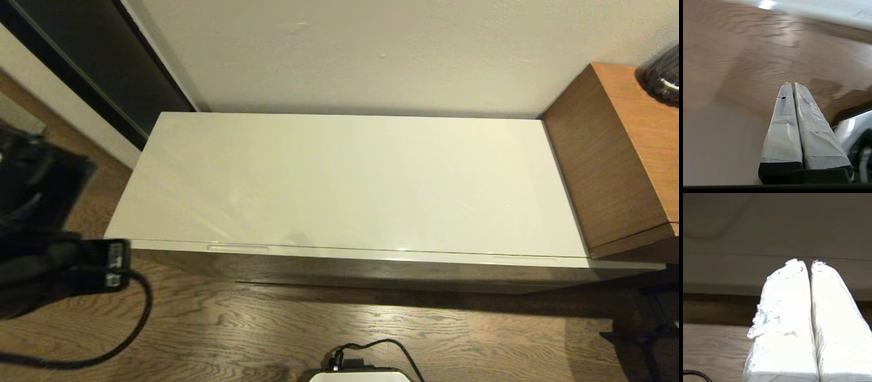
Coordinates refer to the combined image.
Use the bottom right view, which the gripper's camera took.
The range from the camera to the drawer located at [693, 215] is 46.7 centimetres.
Between pixel [842, 213] and pixel [703, 291], the greater distance from the camera belongs to pixel [703, 291].
Relative to the camera, pixel [683, 356] sits at a depth of 89.0 centimetres.
The Euclidean distance from pixel [842, 213] to the drawer located at [693, 215] measures 18.2 centimetres.
From the camera's viewpoint, the closer of pixel [711, 199] and pixel [724, 234] is pixel [711, 199].
Going straight from pixel [711, 199] to pixel [866, 220] covers 18.7 centimetres.
